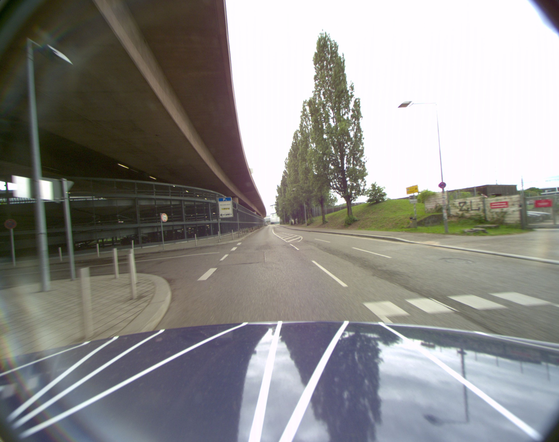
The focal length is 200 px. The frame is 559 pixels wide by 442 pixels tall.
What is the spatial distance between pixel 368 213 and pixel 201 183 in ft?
83.4

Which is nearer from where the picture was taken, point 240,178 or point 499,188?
point 499,188

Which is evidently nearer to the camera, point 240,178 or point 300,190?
point 300,190

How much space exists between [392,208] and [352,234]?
977 cm

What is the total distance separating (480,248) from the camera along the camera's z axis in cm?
767

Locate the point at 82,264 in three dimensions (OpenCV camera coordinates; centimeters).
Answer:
(-1188, 250, 1177)

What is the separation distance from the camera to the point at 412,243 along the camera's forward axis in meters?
10.4

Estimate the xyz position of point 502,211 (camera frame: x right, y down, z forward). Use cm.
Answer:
(1453, -78, 1286)

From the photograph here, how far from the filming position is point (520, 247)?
289 inches

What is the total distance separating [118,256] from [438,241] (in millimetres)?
19244

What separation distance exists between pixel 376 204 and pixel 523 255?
22513mm

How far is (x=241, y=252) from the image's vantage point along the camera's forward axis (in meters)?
11.5

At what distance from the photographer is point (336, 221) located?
32301 millimetres

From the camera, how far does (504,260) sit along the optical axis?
6143mm

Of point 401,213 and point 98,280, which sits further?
point 401,213

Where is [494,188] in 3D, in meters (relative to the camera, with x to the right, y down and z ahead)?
(26.81, -4.37, 24.58)

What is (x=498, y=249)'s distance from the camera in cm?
734

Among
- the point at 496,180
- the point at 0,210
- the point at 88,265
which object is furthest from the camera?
the point at 496,180

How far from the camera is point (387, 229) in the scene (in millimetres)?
19211

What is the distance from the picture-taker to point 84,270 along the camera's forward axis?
9379mm

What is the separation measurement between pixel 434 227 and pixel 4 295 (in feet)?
71.8

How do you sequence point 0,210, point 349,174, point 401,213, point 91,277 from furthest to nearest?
1. point 349,174
2. point 401,213
3. point 0,210
4. point 91,277

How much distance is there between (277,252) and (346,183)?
2021 centimetres
